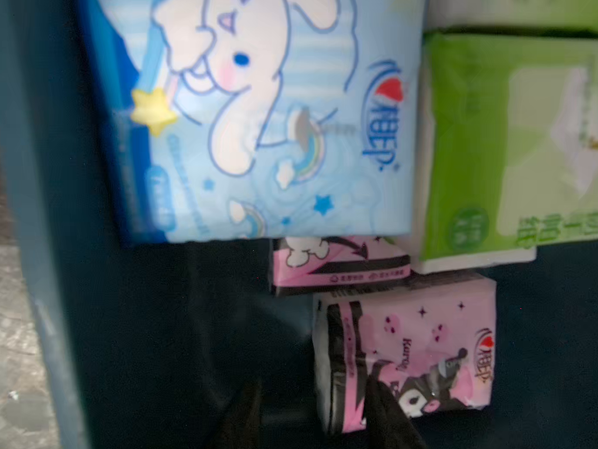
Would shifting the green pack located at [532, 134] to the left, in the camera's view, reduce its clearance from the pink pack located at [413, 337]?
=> Yes.
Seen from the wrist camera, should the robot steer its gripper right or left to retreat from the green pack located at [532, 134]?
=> Left.
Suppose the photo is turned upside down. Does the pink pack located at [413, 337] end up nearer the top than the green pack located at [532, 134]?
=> Yes.
